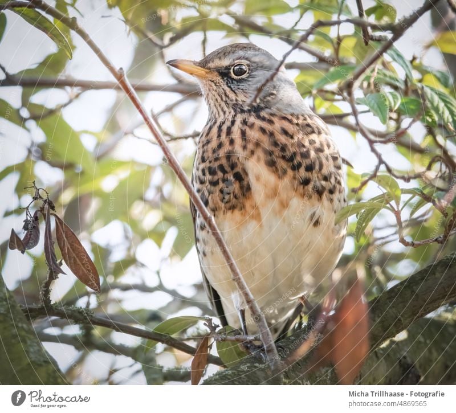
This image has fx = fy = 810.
the bird at (264, 188) camera range:
46.0 cm
width across the bird at (264, 188):
8.9 cm
